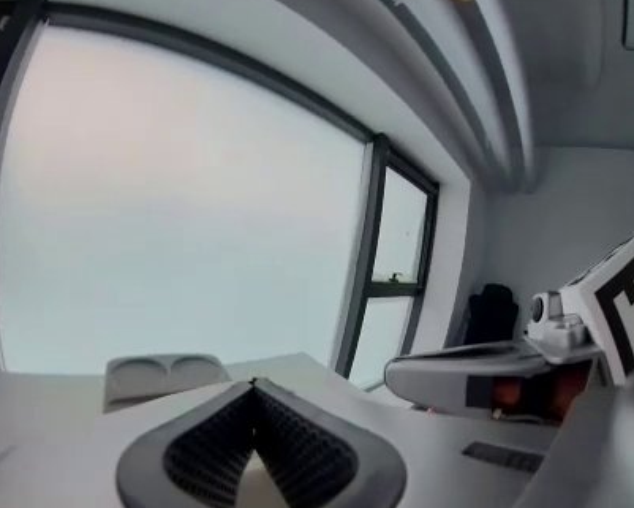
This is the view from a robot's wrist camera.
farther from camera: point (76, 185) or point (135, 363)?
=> Point (76, 185).
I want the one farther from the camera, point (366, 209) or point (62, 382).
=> Point (366, 209).
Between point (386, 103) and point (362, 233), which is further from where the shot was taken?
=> Point (362, 233).
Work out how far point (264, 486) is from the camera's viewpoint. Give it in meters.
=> Approximately 0.221m.
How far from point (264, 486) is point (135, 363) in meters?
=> Approximately 0.269m.
